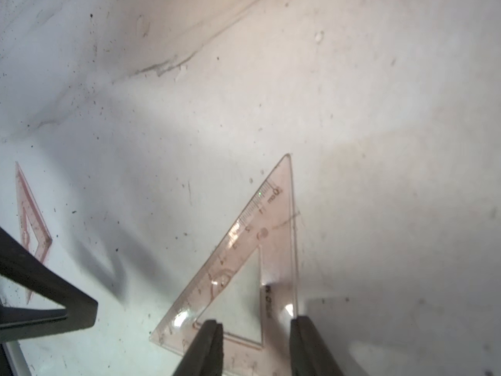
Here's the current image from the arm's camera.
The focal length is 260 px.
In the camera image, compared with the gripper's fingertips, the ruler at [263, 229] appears higher.
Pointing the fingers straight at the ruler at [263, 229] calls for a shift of 0.003 metres right and 0.023 metres up.
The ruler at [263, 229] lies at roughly 0.109 metres from the camera.
